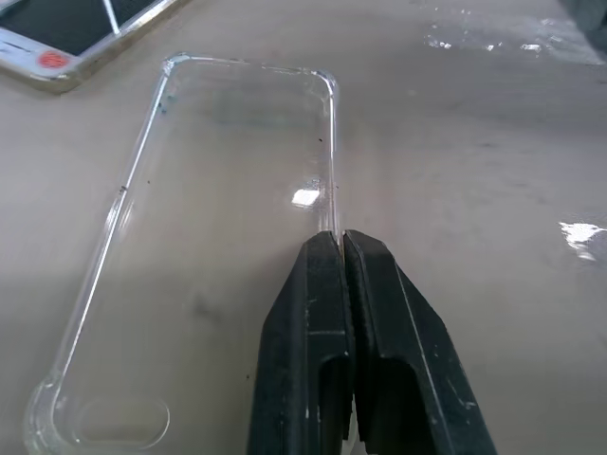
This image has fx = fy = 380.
Identify the one closer to the camera: the spot at pixel (519, 185) or the spot at pixel (111, 39).
The spot at pixel (519, 185), I think.
What's the distance from my viewpoint to the spot at pixel (118, 22) in millimeters?
Roughly 165 mm.
At what distance from the camera does the spot at pixel (63, 45) appear in millimeters?
Around 154 mm.
Estimate the real-world distance between the spot at pixel (118, 22) and the spot at pixel (278, 215). Use millimeters.
Around 127 mm, point to point.
From the spot at pixel (111, 39), how far is the spot at pixel (63, 45) in millimeters?
I'd say 19 mm.
Distance of the spot at pixel (100, 424) from camera < 40 mm?
Nope.
Kindly provide the distance between the spot at pixel (519, 185) and the spot at pixel (100, 424). Use millimeters.
My estimate is 143 mm.
From the camera's point of view, is the spot at pixel (278, 215) more than 210 mm away?
Nope.
